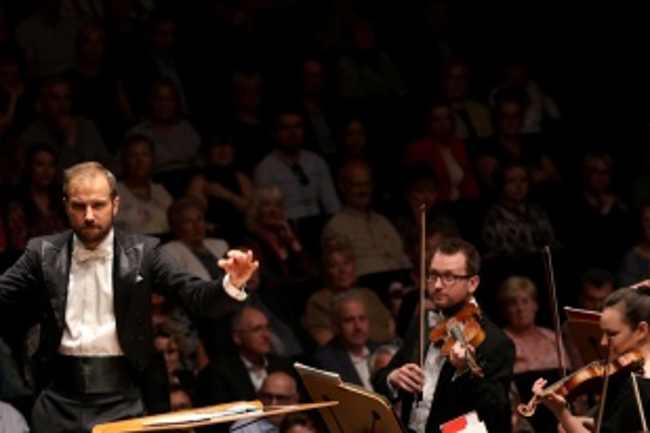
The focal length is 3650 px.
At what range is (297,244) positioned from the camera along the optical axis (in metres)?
17.7

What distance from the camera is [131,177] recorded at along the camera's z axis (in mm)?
17410

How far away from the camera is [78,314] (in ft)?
39.0

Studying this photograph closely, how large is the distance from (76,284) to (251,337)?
3913 mm

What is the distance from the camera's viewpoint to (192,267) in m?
16.5

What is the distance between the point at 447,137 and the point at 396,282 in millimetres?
2293

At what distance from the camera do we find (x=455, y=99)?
20428 mm

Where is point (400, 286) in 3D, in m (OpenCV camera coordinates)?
(0.36, 0.34, 17.44)

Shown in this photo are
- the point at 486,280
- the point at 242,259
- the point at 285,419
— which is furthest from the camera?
the point at 486,280

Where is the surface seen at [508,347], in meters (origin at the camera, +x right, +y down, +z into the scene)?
(0.65, 0.47, 13.00)

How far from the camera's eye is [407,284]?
17537mm

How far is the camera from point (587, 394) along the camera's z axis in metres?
11.9

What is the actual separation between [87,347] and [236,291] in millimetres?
557

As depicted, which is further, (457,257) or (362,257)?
(362,257)

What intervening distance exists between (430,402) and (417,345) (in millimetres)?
371

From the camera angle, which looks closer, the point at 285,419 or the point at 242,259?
the point at 242,259

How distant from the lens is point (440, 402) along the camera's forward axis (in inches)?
509

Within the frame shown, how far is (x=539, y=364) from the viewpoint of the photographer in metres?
16.8

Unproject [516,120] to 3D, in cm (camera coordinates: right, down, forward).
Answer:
(104, -52, 1990)

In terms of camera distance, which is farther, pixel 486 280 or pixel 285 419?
pixel 486 280

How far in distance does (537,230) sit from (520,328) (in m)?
1.92

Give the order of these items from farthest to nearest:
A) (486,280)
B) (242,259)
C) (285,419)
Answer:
(486,280), (285,419), (242,259)

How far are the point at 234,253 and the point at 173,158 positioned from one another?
7.04 meters
